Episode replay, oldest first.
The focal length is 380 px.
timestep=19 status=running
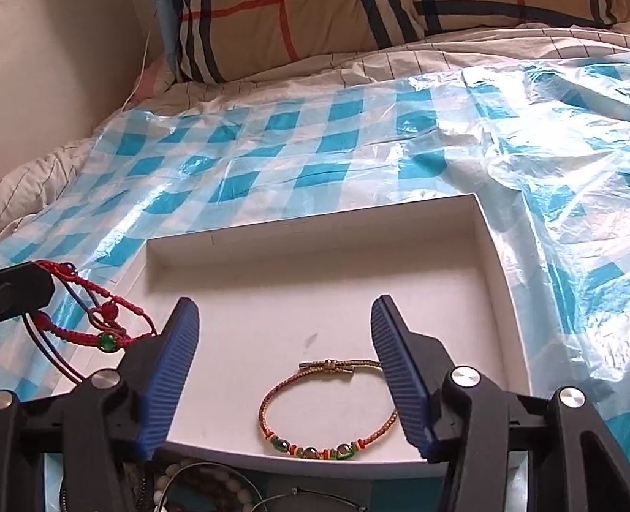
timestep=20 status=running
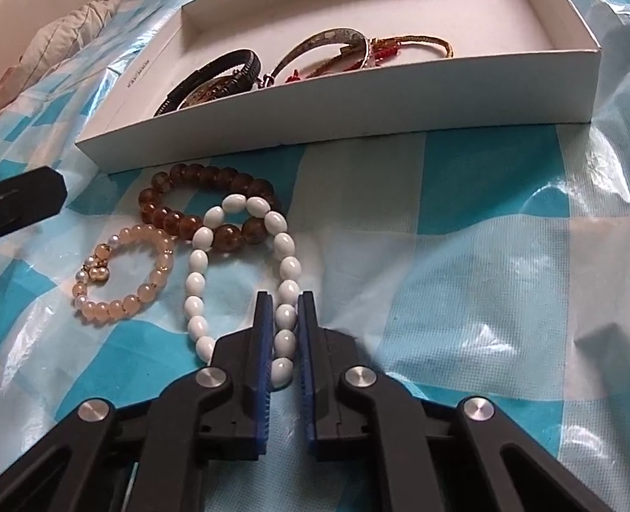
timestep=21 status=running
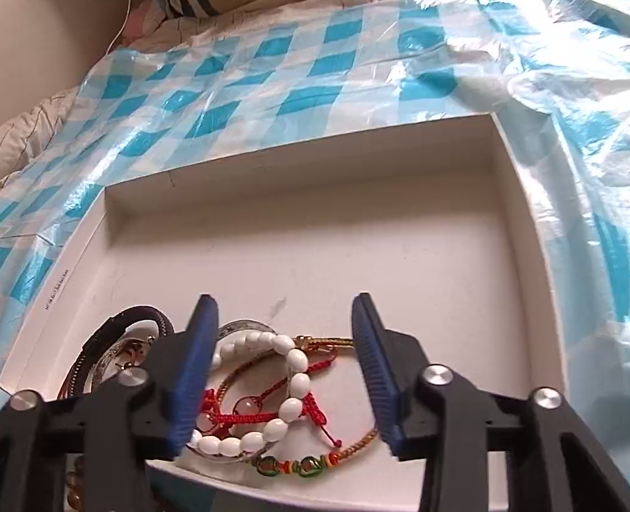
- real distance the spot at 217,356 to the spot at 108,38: 45.0 in
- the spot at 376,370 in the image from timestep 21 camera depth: 3.4 in
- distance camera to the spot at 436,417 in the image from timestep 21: 2.8 in
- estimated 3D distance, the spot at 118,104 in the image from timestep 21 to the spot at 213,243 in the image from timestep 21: 18.9 in
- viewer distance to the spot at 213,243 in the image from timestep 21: 9.4 in
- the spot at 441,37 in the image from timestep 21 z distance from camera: 13.6 in
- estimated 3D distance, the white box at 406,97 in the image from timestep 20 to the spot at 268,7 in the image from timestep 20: 8.5 in
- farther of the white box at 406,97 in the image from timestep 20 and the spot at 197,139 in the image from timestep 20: The spot at 197,139 in the image from timestep 20
